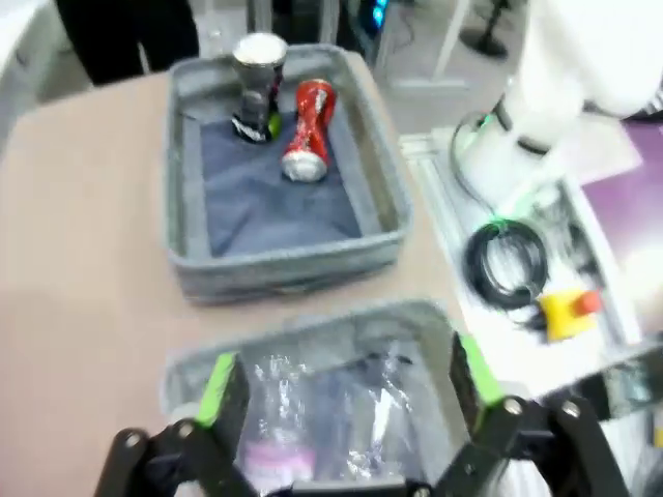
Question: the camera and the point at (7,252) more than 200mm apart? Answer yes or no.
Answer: Yes.

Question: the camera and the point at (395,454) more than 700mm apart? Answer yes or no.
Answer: No.

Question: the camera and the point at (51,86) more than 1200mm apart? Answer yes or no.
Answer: Yes.

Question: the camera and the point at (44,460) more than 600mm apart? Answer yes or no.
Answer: No.

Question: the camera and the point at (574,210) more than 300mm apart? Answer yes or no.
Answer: Yes.

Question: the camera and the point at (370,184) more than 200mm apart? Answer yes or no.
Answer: Yes.

